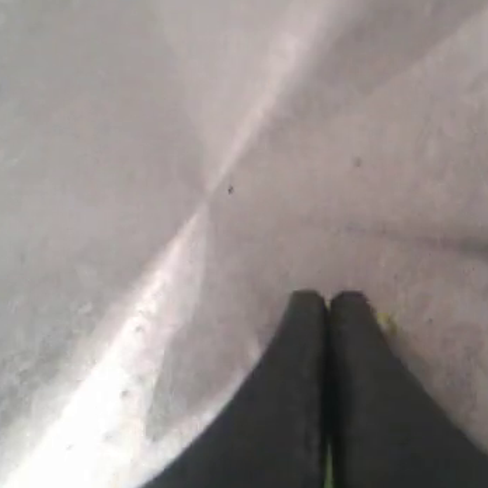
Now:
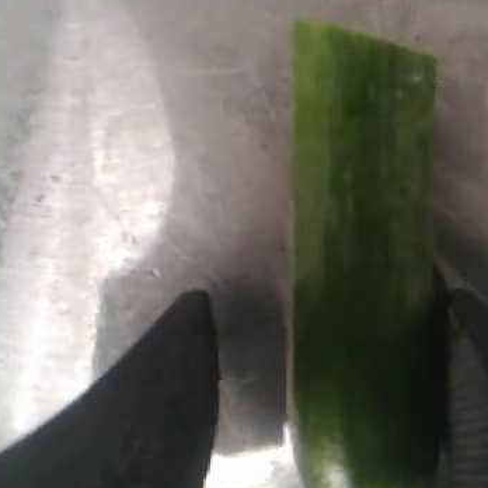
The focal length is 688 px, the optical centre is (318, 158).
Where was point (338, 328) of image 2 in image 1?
out of view
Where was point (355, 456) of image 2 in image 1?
out of view
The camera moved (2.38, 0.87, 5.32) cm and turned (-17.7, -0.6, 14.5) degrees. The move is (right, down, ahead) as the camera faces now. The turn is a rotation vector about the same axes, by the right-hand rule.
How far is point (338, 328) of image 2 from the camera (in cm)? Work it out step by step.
In image 1: out of view, so can't triangulate
Depth ≈ 9.6 cm
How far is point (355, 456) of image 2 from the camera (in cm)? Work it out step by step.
In image 1: out of view, so can't triangulate
Depth ≈ 9.3 cm
